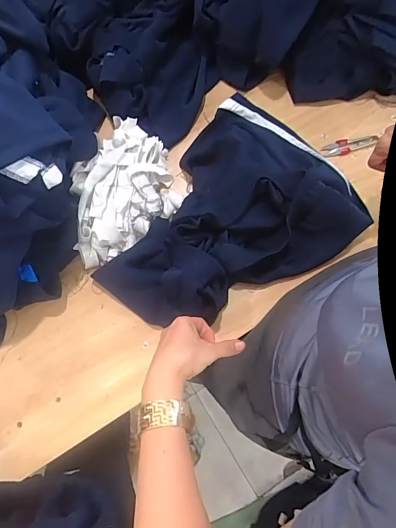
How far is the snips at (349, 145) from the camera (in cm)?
62.7
